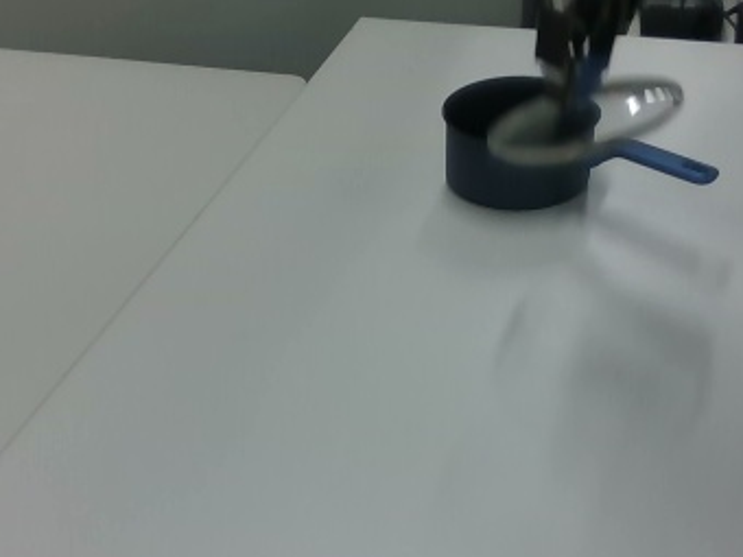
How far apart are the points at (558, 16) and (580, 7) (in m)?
0.032
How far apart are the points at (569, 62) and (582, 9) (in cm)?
4.5
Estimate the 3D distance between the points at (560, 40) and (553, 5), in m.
0.030
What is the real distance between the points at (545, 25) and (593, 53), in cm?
11.9
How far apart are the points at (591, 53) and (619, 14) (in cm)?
5.8
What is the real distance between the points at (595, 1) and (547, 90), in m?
0.089
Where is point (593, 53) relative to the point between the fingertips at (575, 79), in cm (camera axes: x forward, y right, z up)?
1.1, 1.8, 2.6
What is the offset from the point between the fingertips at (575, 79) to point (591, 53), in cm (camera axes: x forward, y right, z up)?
1.3, 1.7, 2.6
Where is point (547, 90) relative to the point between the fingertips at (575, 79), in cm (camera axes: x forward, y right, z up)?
-2.6, -3.0, -1.5
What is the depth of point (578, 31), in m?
1.116
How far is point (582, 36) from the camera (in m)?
1.115
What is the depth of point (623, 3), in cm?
113.7
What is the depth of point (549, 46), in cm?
112.1
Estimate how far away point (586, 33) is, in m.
1.112
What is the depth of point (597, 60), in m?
1.197
